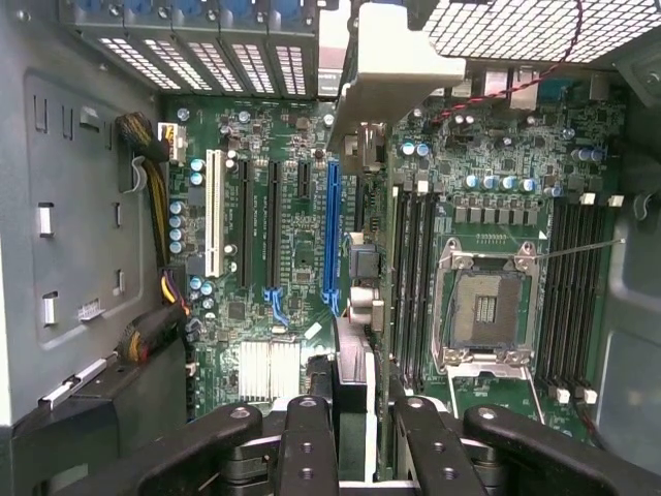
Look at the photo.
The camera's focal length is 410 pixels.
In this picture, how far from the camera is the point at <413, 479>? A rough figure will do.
roughly 3 in
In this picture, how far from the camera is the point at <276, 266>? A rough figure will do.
roughly 11 in
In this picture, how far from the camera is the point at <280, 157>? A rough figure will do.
roughly 11 in
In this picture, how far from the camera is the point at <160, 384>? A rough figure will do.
roughly 9 in
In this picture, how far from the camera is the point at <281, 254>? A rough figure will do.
roughly 11 in
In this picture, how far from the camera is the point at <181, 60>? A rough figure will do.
roughly 8 in
